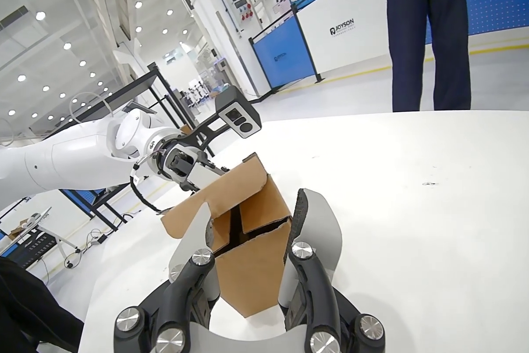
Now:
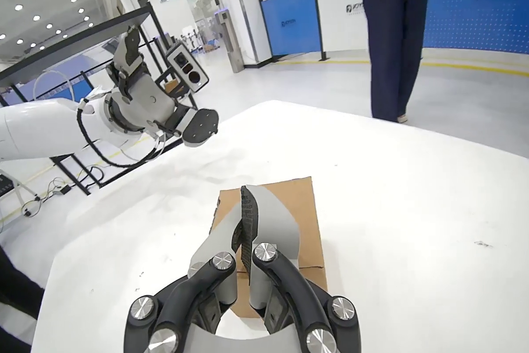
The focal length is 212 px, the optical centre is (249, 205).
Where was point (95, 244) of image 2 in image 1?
[128, 259]
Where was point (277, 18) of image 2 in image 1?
[270, 55]
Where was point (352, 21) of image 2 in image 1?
[338, 41]
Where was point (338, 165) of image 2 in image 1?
[315, 157]
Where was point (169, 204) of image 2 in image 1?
hidden
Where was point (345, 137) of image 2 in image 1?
[321, 135]
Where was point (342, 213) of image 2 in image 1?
[317, 190]
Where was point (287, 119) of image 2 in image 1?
[276, 134]
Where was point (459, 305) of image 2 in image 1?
[408, 232]
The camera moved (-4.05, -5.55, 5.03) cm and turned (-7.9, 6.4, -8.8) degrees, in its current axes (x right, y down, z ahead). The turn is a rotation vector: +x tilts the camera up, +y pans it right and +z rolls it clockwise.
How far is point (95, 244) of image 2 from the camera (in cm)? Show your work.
Same point in image 1: (128, 259)
Lens distortion: small
With the camera's turn undone = (128, 259) rotated by (7.9, -6.4, 8.8) degrees = (92, 210)
Disparity in y = 210 − 244 = -34 px
Pixels from centre = 210 − 205 = 5 px
Depth = (focal length × move down − pixels from centre × move ahead) ÷ disparity = (212 × (-5.55) − 5 × 5.03) ÷ (-34) = (-1176.6 − 25.15) ÷ (-34) = -1201.75 ÷ (-34) = 35.3 cm
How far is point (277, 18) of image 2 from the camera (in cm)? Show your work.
Same point in image 1: (270, 55)
Lens distortion: too large to triangulate
Estimated depth ≈ 323.2 cm
